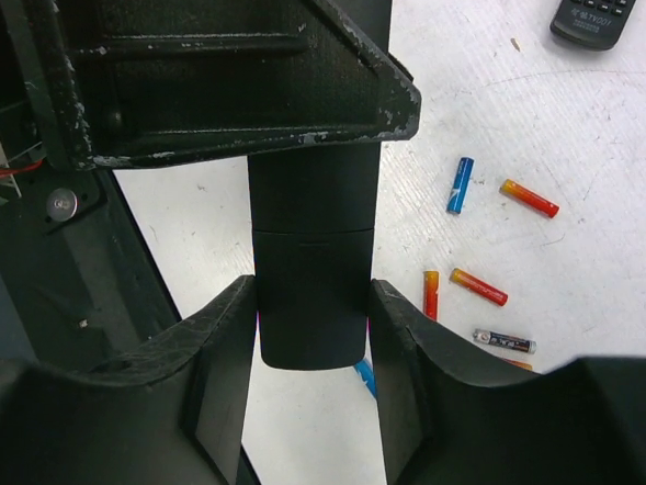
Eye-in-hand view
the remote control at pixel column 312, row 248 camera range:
13.6 cm
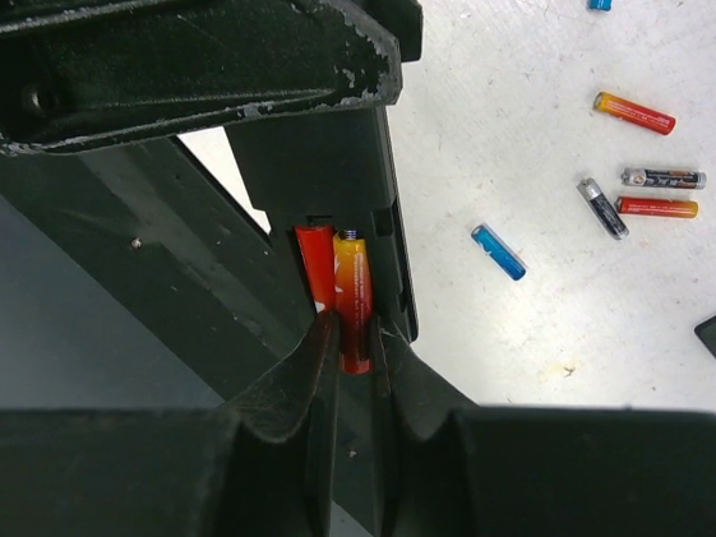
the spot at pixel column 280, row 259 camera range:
14.4 cm
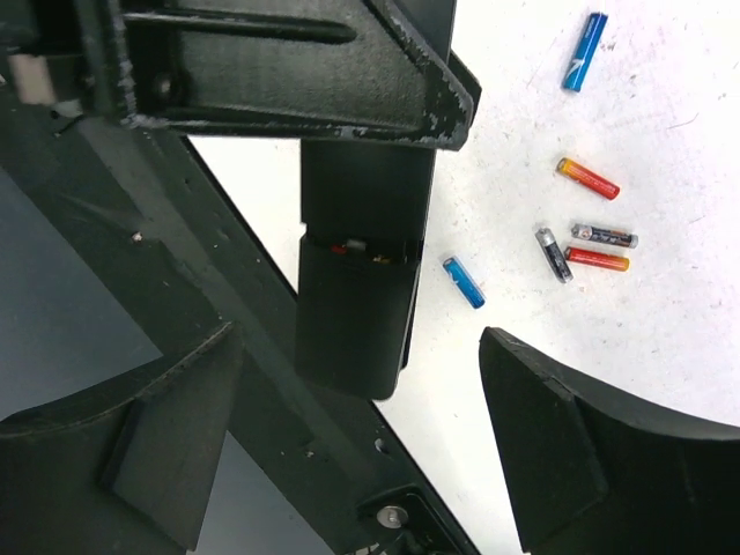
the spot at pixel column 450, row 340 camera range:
36.7 cm
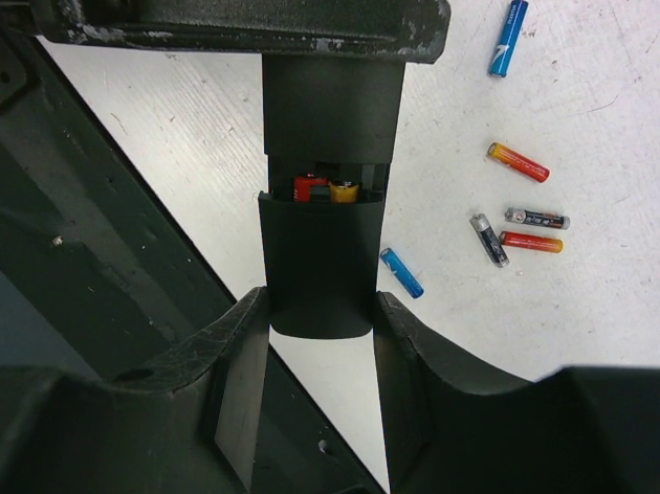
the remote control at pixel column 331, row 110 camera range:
11.0 cm
